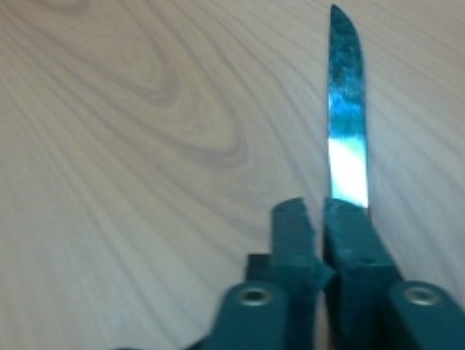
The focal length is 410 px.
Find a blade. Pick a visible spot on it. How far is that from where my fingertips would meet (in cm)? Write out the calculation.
Where the fingertips would meet: pixel (311, 230), depth ≈ 11.2 cm
Blade: pixel (344, 77), depth ≈ 16.7 cm
Forward = object depth - fingertip depth = 16.7 - 11.2 = 5.5 cm
Right of the fingertips ≈ 1.8 cm
Down from the fingertips ≈ -6.0 cm
Total distance = sqrt(forward^2 + right^2 + down^2) = sqrt(5.5^2 + 1.8^2 + (-6.0)^2) = 8.3 cm
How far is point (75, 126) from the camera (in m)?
0.180
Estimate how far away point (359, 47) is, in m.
0.176
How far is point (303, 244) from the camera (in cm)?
8.1
